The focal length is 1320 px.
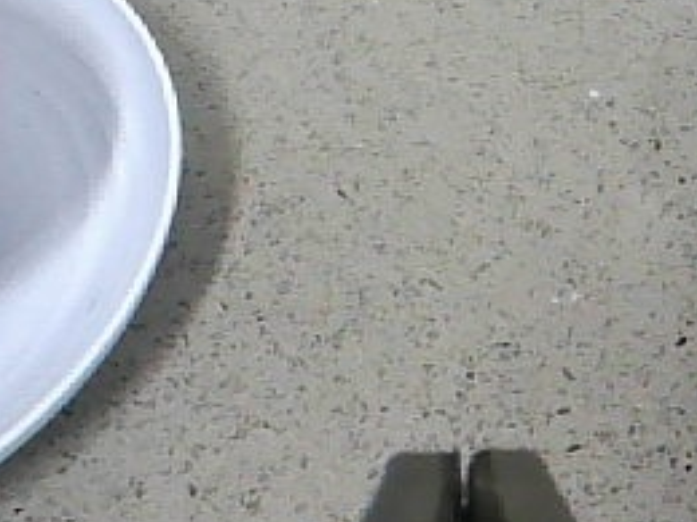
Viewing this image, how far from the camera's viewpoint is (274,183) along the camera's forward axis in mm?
390

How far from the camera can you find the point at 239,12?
17.05 inches

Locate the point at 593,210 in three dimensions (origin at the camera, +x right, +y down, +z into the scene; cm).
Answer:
(7.0, -1.5, 37.5)

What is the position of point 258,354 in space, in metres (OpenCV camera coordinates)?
(-0.023, 0.025, 0.356)

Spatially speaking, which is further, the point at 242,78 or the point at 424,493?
the point at 242,78

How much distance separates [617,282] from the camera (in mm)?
360

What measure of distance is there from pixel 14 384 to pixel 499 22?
18.8cm

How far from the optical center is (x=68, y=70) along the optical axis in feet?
1.307

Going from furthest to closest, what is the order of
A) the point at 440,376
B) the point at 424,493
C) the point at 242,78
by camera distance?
the point at 242,78 → the point at 440,376 → the point at 424,493

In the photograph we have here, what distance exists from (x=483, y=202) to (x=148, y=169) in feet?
0.308

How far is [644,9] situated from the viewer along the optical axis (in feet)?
1.382

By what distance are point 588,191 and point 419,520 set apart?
0.288 metres

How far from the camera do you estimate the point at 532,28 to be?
1.378 ft

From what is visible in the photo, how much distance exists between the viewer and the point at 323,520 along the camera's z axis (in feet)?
1.072

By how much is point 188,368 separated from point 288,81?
105mm

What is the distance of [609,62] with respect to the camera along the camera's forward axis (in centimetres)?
40.9

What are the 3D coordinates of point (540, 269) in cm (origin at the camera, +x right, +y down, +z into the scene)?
(5.3, 0.2, 36.5)

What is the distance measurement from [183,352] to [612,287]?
0.117 metres

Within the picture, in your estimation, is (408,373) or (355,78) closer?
(408,373)

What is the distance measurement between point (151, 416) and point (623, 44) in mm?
186

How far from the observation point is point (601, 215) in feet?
1.229

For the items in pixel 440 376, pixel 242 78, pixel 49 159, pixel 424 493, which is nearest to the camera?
pixel 424 493
